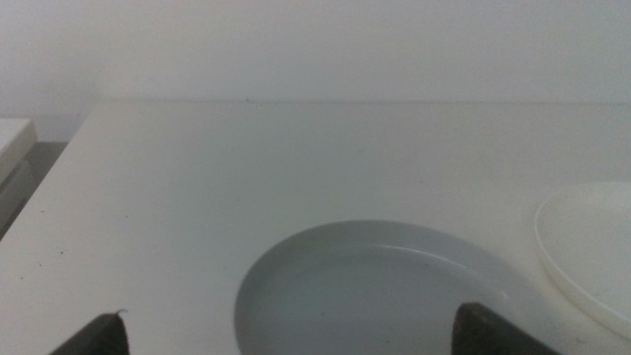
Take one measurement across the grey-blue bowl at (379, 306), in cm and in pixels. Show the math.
Actual size ≈ 18.2 cm
Edges: (234, 321), (551, 321)
Size in the image = 551 − 234 = 317 px
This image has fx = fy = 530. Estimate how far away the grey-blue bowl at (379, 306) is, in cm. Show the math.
Distance from the camera = focal length × actual size / size in the image = 530 × 18.2 / 317 = 30.4 cm
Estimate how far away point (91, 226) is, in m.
0.40
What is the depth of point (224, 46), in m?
0.57
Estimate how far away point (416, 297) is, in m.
0.34
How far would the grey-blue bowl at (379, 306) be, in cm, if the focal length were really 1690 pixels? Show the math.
Distance from the camera = focal length × actual size / size in the image = 1690 × 18.2 / 317 = 97.0 cm
